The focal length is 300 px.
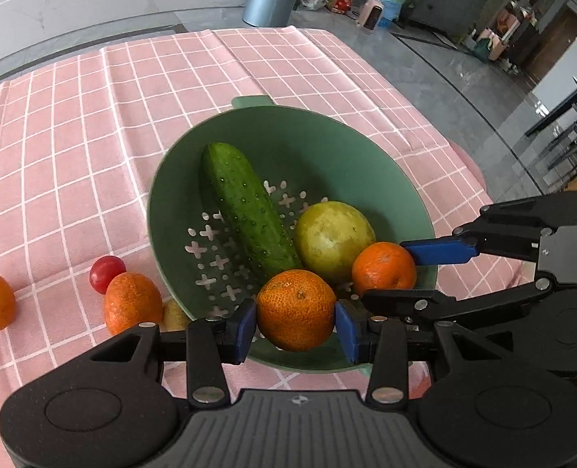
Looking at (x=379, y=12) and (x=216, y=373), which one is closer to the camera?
(x=216, y=373)

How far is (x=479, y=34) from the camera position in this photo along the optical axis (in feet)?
8.255

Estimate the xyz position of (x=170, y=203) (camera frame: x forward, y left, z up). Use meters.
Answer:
(0.189, 0.077, 0.020)

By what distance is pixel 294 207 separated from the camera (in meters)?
0.283

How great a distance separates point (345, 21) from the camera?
1.666 m

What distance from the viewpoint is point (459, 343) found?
0.082 metres

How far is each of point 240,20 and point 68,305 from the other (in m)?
1.606

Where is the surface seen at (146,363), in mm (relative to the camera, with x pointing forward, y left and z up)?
(71, 38, -35)

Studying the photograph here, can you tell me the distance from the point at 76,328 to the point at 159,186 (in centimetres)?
12.6

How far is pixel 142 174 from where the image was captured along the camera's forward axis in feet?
0.827

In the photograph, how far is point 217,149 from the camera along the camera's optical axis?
0.206 meters

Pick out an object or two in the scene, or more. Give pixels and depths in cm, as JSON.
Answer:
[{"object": "green plastic colander bowl", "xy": [379, 157], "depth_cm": 23.7}, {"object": "pale yellow-green round fruit", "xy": [334, 239], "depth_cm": 20.8}, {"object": "long dark green cucumber", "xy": [248, 210], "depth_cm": 20.4}, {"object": "small yellowish fruit", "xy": [175, 316], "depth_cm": 18.5}, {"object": "pink checked tablecloth", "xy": [73, 145], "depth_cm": 24.5}, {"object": "smoother orange tangerine", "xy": [383, 266], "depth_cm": 17.6}]

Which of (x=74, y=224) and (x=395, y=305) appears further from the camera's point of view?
(x=74, y=224)

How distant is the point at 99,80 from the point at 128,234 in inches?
9.26

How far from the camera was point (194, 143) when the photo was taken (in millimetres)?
198

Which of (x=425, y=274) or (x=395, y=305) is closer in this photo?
(x=395, y=305)

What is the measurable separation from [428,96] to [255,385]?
1686 millimetres

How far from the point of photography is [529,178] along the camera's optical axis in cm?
143.7
